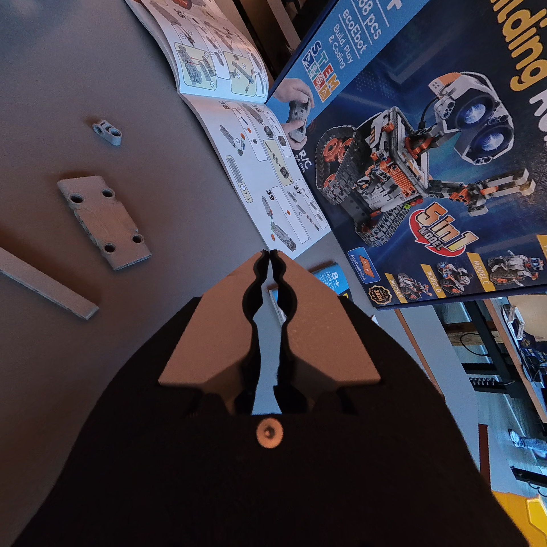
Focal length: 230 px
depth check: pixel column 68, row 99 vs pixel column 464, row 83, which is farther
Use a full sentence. Of the pair pixel column 68, row 99 and pixel column 464, row 83, the one farther out is pixel column 464, row 83.
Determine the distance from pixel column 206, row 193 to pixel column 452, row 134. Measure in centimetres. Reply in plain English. Straight-line distance, pixel column 206, row 193 to pixel column 452, row 134: 21.6 centimetres.
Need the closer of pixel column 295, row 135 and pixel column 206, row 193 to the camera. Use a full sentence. Between pixel column 295, row 135 and pixel column 206, row 193, the one that comes first in depth is pixel column 206, row 193.
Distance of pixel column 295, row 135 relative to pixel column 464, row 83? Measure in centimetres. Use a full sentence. Pixel column 295, row 135 lies at a distance from pixel column 464, row 83 of about 16.3 centimetres.
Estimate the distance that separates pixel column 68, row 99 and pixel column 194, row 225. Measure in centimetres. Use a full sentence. The straight-line distance between pixel column 68, row 99 and pixel column 194, row 225 is 10.7 centimetres.
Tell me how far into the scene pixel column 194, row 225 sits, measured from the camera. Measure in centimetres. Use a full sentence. From the look of it, pixel column 194, row 225 is 18.1 centimetres from the camera.
